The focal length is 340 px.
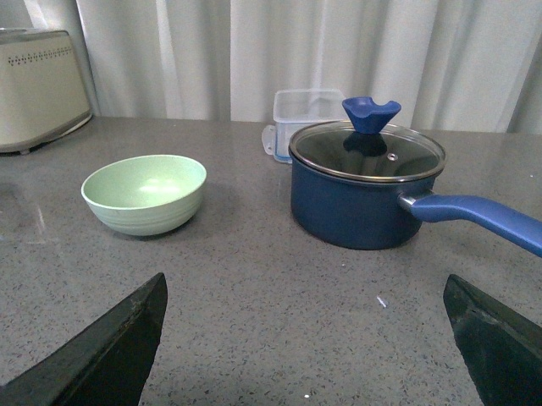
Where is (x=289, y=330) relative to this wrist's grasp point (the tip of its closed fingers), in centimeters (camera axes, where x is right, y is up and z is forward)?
(0.6, -7.7, 17.1)

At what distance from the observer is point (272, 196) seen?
1.512ft

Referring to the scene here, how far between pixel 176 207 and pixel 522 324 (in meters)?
0.31

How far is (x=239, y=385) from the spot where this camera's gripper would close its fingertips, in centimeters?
16.8

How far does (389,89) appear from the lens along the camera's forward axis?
2.213 feet

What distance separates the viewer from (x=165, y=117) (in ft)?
2.55

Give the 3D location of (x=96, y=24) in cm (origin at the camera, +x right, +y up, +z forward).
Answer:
(-34.7, 36.3, 66.2)

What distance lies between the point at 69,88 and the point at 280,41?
1.426ft

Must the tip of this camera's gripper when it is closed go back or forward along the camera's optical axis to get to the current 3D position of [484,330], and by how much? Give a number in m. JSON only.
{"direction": "back", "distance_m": 0.017}

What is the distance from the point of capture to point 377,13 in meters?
0.63

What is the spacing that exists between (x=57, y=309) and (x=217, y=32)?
1.970 ft

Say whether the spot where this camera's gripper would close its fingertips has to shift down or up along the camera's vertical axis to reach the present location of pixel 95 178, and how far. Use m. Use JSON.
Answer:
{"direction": "up", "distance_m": 0.056}

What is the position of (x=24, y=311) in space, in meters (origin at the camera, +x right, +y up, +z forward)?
(-0.211, -0.090, 0.286)

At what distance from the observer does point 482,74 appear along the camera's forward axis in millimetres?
655

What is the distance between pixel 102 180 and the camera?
39.5cm

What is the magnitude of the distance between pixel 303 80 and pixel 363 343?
1.886ft

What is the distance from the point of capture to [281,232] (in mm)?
390

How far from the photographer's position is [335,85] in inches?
27.20

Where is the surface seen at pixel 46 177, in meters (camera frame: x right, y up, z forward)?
(-0.343, 0.046, 0.508)

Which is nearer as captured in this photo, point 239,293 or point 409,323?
point 409,323

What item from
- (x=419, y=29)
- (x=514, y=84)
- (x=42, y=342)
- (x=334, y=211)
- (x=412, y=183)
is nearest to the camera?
(x=42, y=342)

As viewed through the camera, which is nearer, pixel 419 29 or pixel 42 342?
pixel 42 342

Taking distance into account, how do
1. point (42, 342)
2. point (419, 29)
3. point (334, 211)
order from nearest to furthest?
point (42, 342), point (334, 211), point (419, 29)

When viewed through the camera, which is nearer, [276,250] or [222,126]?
[276,250]

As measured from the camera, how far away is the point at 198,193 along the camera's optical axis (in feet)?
1.21

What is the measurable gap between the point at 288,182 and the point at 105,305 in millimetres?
295

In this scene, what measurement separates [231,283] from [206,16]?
22.59 inches
